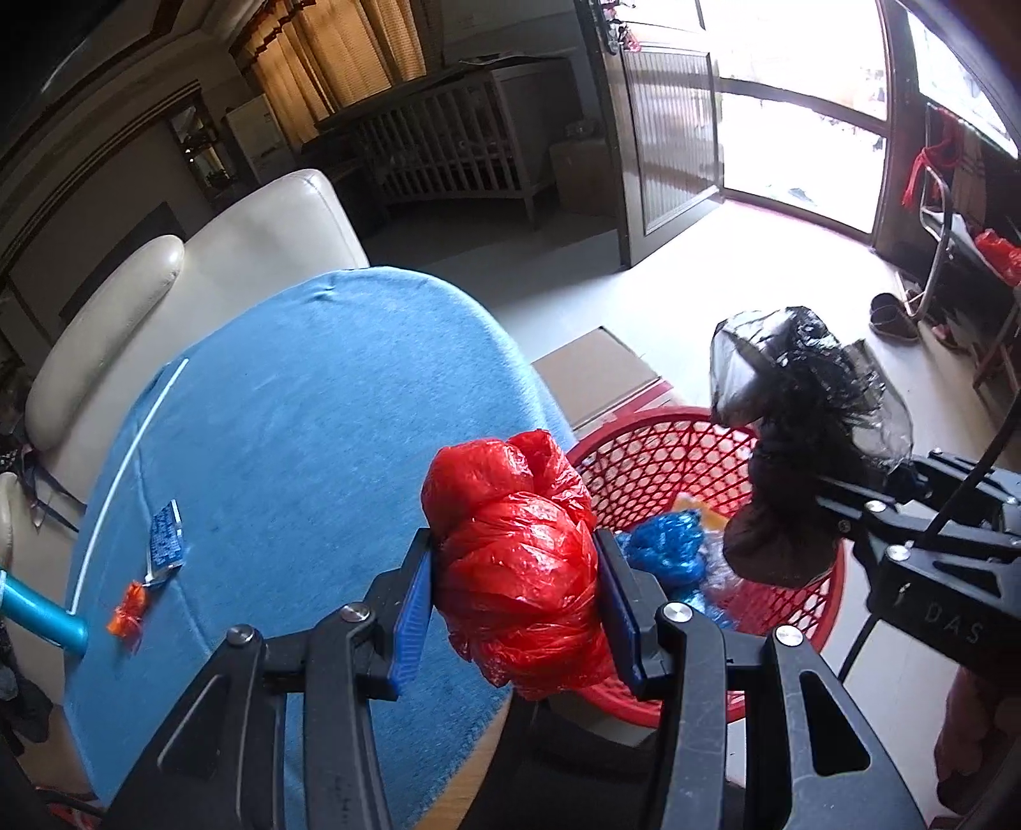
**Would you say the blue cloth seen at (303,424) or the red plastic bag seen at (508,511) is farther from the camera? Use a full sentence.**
Of the blue cloth seen at (303,424) and the red plastic bag seen at (508,511), the camera is farther from the blue cloth.

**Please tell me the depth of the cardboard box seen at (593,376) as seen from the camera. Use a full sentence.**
The cardboard box seen at (593,376) appears at a camera distance of 48.9 centimetres.

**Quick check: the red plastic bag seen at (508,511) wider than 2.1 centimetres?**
Yes

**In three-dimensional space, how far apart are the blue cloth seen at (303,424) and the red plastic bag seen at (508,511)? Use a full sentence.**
Measured in 3D, the distance from the blue cloth seen at (303,424) to the red plastic bag seen at (508,511) is 28.0 centimetres.

